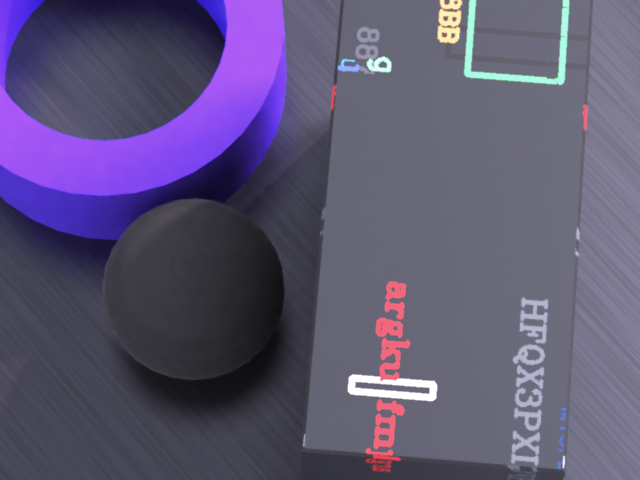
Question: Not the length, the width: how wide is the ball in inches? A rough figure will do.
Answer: 2

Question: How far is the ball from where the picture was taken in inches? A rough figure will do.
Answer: 30

